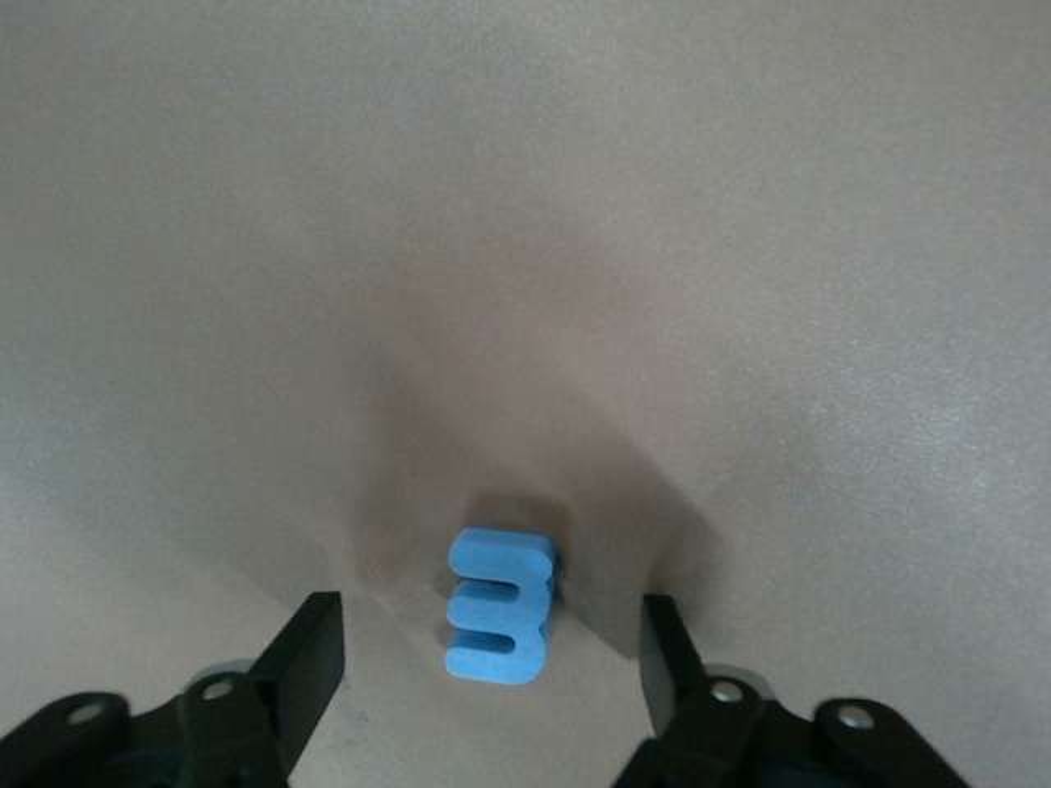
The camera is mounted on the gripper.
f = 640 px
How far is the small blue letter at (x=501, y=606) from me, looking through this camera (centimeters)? 14.2 cm
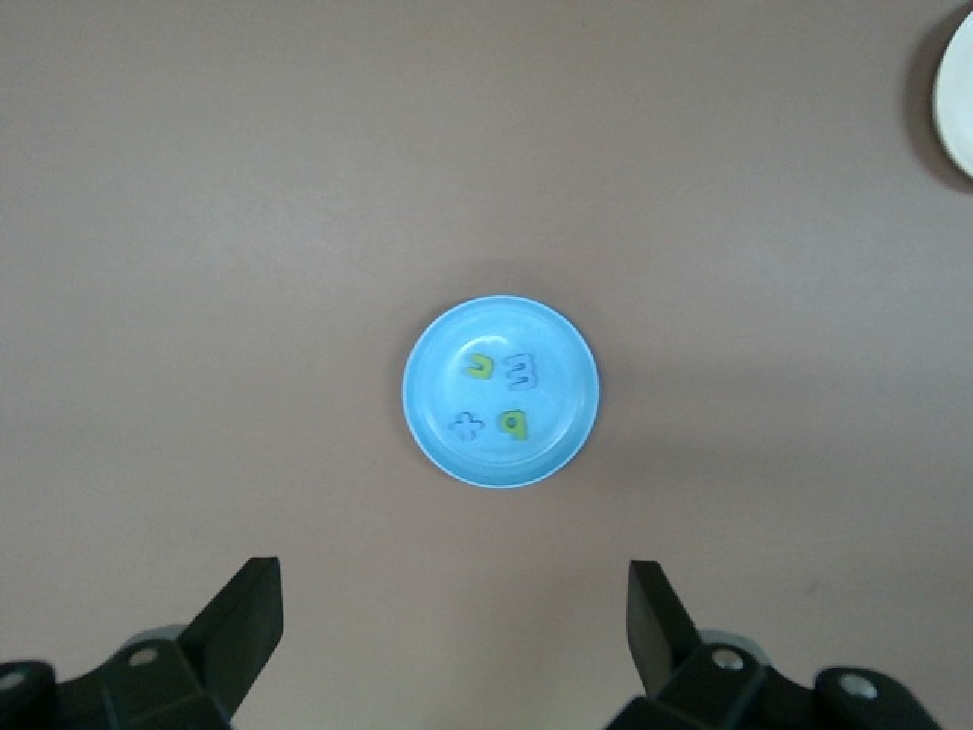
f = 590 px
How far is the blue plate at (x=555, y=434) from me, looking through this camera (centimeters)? 62.7 cm
